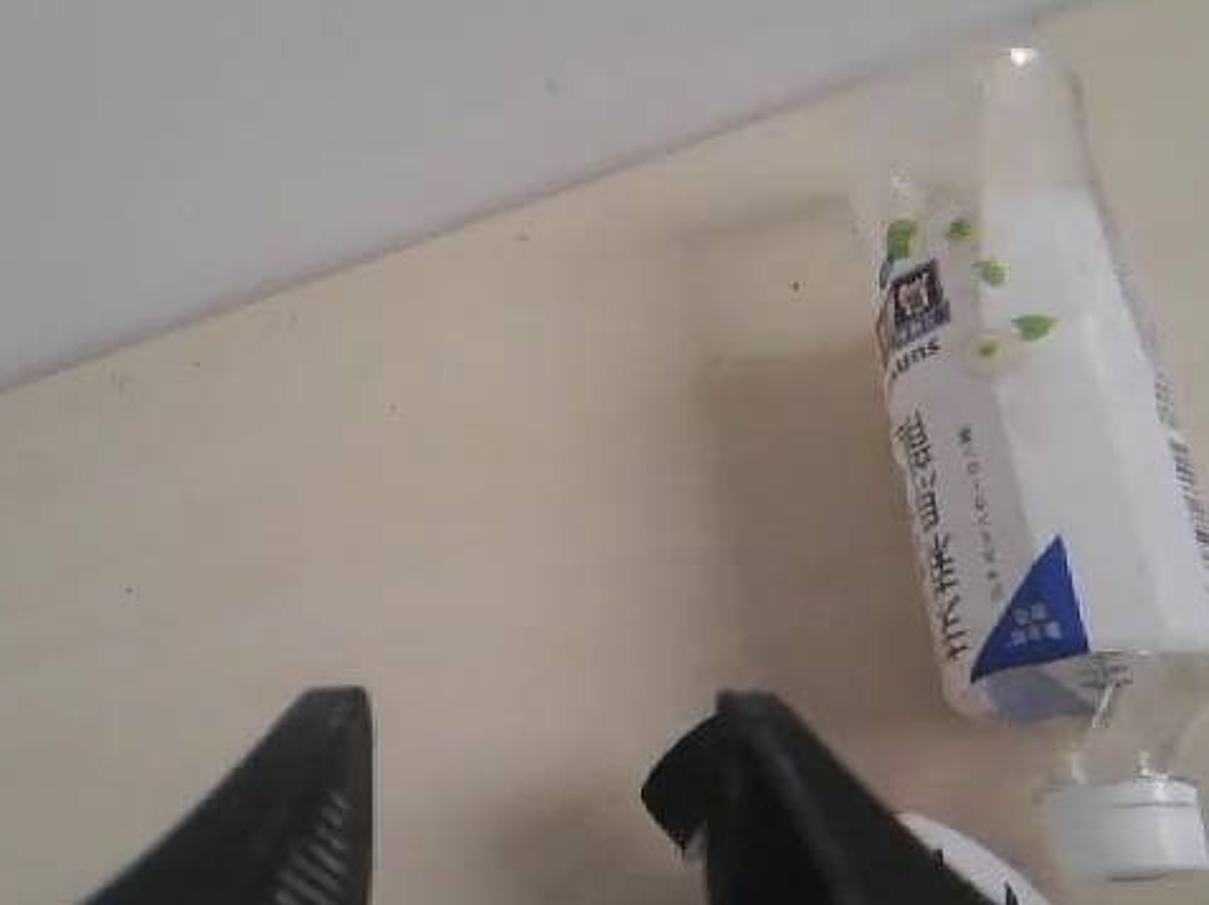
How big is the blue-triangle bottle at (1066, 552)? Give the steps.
Physical span ≈ 19.0 cm
Opposite edges: (958, 97), (1144, 879)
Span in the image = √((1144 - 958)² + (879 - 97)²) = 804 px
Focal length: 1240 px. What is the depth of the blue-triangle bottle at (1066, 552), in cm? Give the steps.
Distance from the camera = focal length · physical span / span in the image = 1240 · 19.0 / 804 = 29.3 cm
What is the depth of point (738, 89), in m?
0.403
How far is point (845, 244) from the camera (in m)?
0.386
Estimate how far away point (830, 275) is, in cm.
38.2
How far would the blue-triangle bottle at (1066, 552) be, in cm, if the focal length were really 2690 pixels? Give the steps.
Distance from the camera = focal length · physical span / span in the image = 2690 · 19.0 / 804 = 63.6 cm
